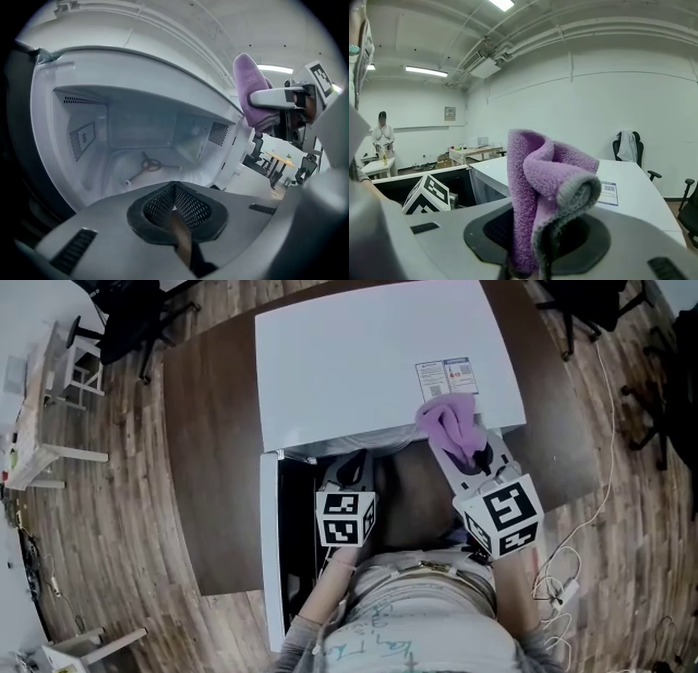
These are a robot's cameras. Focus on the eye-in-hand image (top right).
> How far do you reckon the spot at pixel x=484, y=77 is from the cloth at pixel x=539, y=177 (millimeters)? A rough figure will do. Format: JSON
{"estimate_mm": 3803}
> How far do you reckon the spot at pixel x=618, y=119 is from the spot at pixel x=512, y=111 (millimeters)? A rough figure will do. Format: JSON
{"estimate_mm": 2265}
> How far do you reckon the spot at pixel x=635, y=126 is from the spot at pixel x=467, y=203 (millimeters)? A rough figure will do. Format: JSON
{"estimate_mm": 2064}
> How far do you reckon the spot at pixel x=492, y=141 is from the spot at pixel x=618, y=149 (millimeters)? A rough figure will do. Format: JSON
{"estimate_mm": 3117}
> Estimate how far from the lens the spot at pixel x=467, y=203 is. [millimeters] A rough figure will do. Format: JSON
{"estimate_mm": 279}
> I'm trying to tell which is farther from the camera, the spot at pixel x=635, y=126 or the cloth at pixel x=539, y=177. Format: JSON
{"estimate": "spot at pixel x=635, y=126"}
